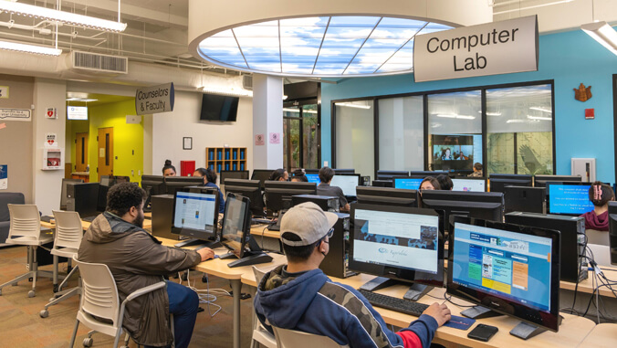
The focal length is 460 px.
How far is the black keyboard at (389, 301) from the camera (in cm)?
243.2
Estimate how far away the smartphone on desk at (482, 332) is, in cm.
205.2
